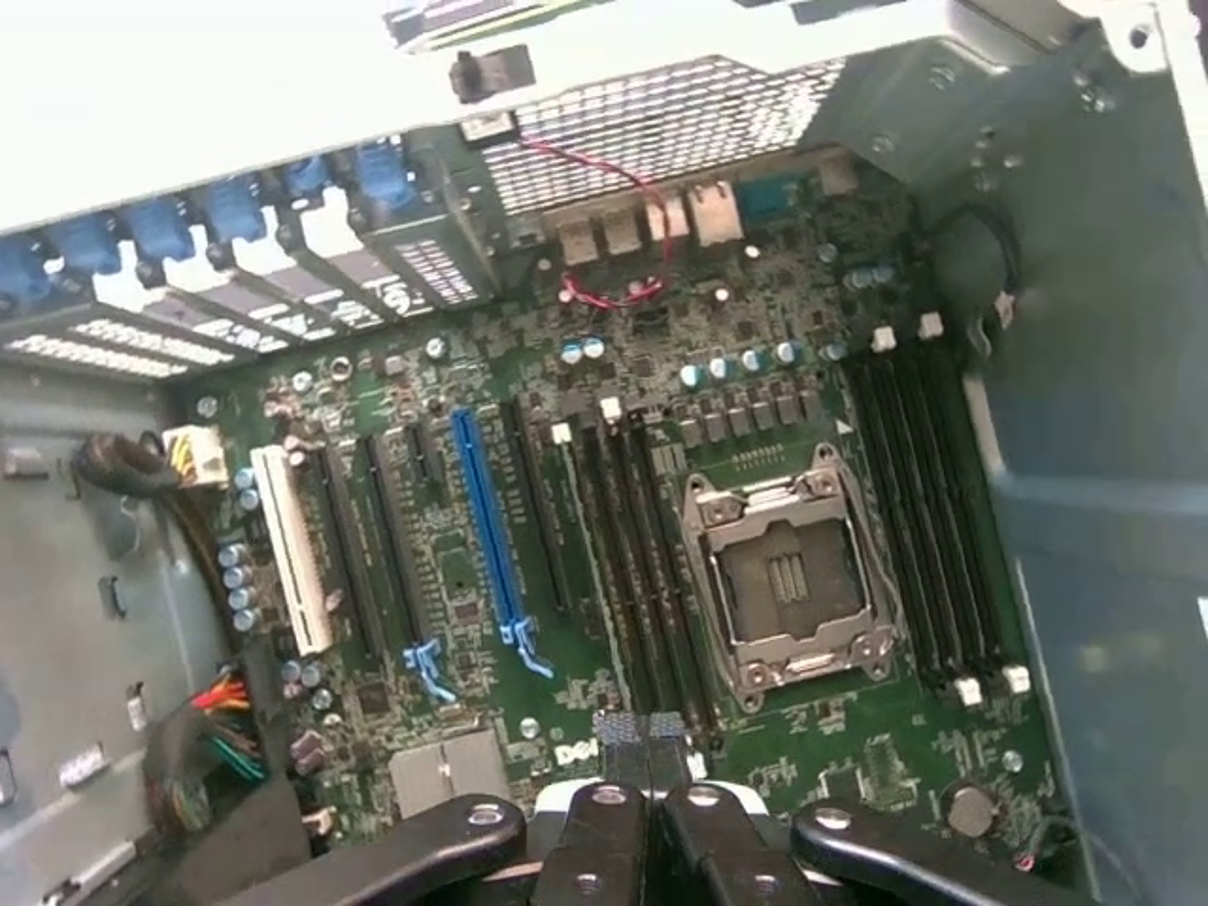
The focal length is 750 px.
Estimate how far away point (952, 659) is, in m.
0.309
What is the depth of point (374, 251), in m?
0.221
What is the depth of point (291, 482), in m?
0.311
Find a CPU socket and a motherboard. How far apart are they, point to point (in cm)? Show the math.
CPU socket: pixel (786, 574), depth ≈ 31.3 cm
Motherboard: pixel (472, 754), depth ≈ 30.8 cm
Offset in the image plane ≈ 15.1 cm
Depth offset = 31.3 − 30.8 = 0.5 cm
Distance = √(offset in the image plane² + depth offset²) = √(15.1² + 0.5²) = 15.1 cm
